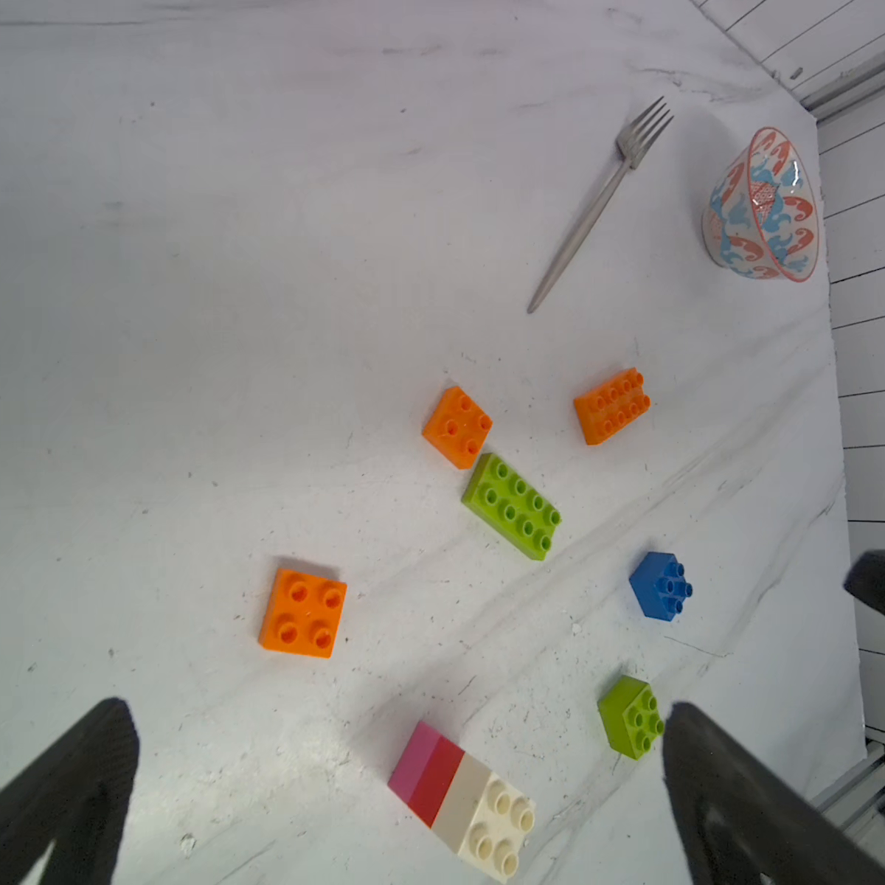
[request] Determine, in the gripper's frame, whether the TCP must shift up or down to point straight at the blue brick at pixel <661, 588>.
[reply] down
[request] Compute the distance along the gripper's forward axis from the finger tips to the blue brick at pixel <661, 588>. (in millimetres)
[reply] 197 mm
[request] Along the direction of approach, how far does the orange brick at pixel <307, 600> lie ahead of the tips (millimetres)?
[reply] 103 mm
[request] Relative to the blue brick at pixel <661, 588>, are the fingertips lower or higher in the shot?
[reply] lower
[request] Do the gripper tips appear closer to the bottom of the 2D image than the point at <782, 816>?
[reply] no
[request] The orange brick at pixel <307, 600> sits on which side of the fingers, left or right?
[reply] left
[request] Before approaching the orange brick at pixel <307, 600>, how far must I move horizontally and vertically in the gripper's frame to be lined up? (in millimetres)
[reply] left by 42 mm and down by 68 mm
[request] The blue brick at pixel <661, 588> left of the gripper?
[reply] no
